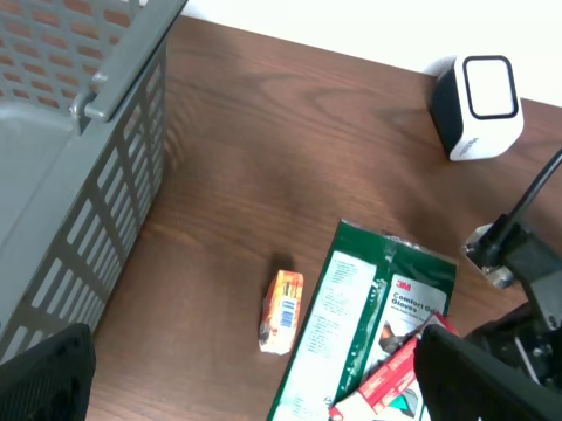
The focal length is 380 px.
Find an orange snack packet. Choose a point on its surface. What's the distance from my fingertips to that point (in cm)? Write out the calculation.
Where the fingertips would meet: at (247, 345), depth ≈ 9.5 cm
Orange snack packet: at (281, 303), depth ≈ 36.3 cm
Ahead = object depth - fingertip depth = 36.3 - 9.5 = 26.8 cm
Right of the fingertips ≈ 3.0 cm
Down from the fingertips ≈ 5.5 cm
Total distance = √(ahead² + right² + down²) = √(26.8² + 3.0² + 5.5²) = 27.5 cm
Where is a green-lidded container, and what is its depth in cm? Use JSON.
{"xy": [385, 284], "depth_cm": 41.6}
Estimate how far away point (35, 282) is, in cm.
14.8
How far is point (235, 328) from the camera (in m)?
0.400
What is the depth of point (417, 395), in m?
0.368
